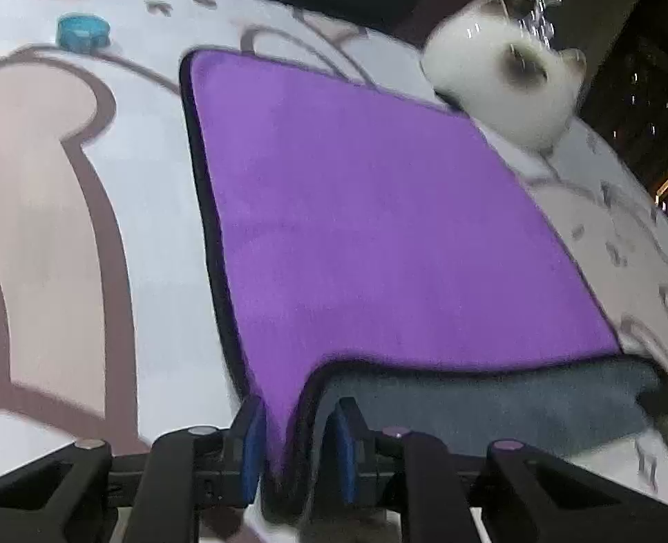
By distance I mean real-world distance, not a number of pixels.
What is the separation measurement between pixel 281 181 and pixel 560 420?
191 millimetres

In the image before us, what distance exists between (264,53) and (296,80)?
4.6 cm

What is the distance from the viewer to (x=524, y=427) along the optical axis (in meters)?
0.217

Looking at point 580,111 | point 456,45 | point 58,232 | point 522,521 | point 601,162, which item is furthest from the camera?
point 580,111

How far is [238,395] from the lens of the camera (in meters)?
0.184

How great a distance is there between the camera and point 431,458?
93 mm

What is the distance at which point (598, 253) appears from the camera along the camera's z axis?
1.427 feet

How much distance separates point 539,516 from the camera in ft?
0.223

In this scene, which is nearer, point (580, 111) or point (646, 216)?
point (646, 216)

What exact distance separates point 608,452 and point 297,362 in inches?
7.88

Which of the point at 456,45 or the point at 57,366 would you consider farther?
the point at 456,45

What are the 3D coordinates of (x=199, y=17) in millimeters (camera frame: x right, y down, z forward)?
(-110, -216, 390)

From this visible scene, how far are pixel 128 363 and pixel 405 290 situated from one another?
0.142 metres

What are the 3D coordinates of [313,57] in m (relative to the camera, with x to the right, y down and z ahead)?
(-0.016, -0.187, 0.425)

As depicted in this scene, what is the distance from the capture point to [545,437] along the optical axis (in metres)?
0.220

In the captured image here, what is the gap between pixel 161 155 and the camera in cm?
25.2

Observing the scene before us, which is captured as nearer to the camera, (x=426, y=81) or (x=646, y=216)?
(x=426, y=81)

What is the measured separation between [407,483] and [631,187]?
2.438 ft

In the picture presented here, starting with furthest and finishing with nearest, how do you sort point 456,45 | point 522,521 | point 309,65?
point 456,45 → point 309,65 → point 522,521

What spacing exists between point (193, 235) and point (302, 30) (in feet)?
1.045

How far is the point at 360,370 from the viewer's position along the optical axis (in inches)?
7.51

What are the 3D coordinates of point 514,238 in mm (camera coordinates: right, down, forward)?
(131, -24, 357)

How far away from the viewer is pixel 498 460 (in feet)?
0.294
